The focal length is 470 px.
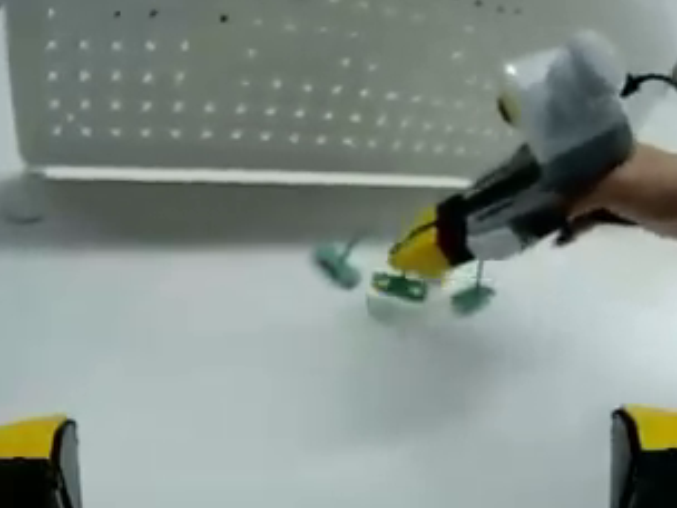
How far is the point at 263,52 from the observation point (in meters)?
0.336

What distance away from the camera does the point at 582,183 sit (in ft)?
0.826

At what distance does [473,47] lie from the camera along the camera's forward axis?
1.256 ft

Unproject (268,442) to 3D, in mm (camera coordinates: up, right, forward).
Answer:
(-116, -43, 274)

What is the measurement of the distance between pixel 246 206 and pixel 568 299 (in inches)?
12.82

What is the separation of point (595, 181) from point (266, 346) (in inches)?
9.36

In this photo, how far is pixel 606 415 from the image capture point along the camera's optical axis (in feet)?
1.134

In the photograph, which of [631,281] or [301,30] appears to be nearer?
[301,30]

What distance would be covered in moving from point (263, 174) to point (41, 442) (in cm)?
36.8

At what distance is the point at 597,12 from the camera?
1.257 ft

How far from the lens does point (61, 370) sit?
10.23 inches

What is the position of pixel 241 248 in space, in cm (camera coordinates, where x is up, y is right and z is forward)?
(0.4, -7.7, 37.4)

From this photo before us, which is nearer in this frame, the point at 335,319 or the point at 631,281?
the point at 335,319

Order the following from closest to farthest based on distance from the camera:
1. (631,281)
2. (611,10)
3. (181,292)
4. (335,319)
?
(181,292)
(335,319)
(611,10)
(631,281)

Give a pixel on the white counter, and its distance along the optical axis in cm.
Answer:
(290, 480), 26.0 cm

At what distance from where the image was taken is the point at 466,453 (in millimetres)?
300

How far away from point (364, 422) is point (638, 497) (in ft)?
0.797

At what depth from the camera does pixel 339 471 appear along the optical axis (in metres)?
0.273
